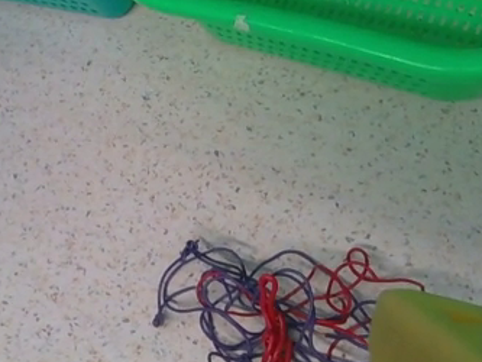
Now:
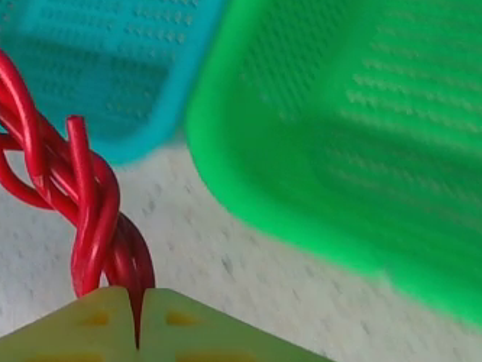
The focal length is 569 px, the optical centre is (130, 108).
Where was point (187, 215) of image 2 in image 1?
[117, 66]
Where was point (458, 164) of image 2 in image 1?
[324, 8]
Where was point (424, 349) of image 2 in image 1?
[291, 137]
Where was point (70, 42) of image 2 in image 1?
out of view
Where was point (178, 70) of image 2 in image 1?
out of view
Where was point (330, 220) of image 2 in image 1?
out of view
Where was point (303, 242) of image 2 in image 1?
[189, 8]
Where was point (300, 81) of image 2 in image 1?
out of view
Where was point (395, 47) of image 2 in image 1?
out of view
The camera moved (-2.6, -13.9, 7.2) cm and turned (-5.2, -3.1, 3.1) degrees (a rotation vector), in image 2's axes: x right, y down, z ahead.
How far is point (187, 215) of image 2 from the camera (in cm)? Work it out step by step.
In image 1: (117, 66)
Lens distortion: small
Corrected for the turn = (117, 66) rotated by (5.2, 3.1, -3.1) degrees = (144, 14)
Parallax in y = 14 − 215 = -201 px
Pixels from centre = 14 − 108 = -94 px
Depth = (focal length × move down − pixels from centre × move ahead) ÷ parallax = (569 × (-13.9) − (-94) × 7.2) ÷ (-201) = (-7909.1 − (-676.8)) ÷ (-201) = -7232.3 ÷ (-201) = 36.0 cm
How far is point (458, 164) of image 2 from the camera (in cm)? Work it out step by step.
In image 1: (324, 8)
Lens distortion: small
Corrected for the turn = (324, 8) rotated by (5.2, 3.1, -3.1) degrees = (356, -61)
Parallax in y = -61 − 164 = -225 px
Pixels from centre = -61 − 108 = -169 px
Depth = (focal length × move down − pixels from centre × move ahead) ÷ parallax = (569 × (-13.9) − (-169) × 7.2) ÷ (-225) = (-7909.1 − (-1216.8)) ÷ (-225) = -6692.3 ÷ (-225) = 29.7 cm
